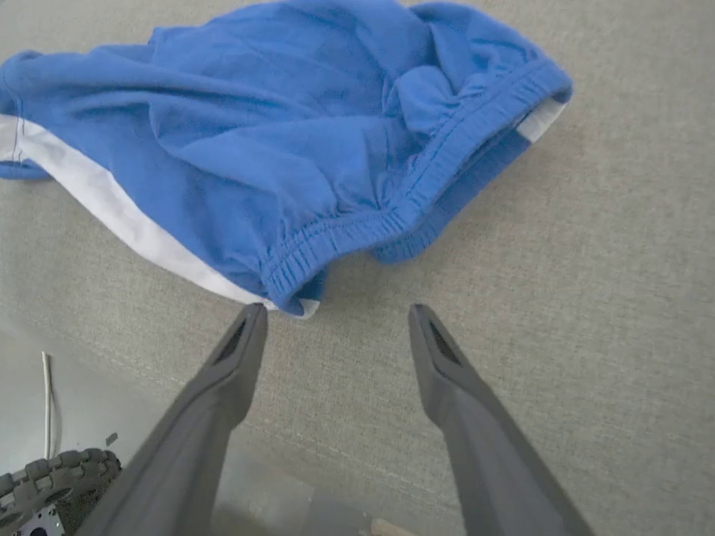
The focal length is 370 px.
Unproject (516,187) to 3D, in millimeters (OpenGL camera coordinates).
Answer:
(79, 40, -186)

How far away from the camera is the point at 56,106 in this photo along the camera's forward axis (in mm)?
211

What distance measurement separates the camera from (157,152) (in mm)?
180

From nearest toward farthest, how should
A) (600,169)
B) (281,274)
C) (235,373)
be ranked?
(235,373)
(281,274)
(600,169)

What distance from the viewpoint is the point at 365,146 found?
148mm

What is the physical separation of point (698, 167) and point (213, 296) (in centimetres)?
25.5

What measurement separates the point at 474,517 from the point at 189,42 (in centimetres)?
23.7

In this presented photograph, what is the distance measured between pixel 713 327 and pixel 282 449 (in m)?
0.200

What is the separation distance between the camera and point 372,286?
7.40 inches

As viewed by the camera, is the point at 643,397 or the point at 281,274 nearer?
the point at 281,274

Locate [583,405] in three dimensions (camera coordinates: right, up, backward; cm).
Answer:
(9.7, -5.9, -16.0)

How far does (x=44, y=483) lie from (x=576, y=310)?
0.535 m

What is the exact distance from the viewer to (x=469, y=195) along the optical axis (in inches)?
6.46

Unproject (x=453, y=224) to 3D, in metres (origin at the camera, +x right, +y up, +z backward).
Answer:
(0.048, 0.022, -0.188)

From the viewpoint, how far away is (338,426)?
0.584 feet

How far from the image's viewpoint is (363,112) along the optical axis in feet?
0.580

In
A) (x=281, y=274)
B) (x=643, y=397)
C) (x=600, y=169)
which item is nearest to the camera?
(x=281, y=274)

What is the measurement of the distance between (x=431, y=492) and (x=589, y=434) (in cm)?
7.2

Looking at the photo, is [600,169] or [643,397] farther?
[600,169]

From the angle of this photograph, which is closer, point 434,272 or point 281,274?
point 281,274

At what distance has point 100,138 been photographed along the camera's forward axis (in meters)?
0.196

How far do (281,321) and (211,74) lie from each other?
13.2 centimetres

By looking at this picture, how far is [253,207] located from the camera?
155mm
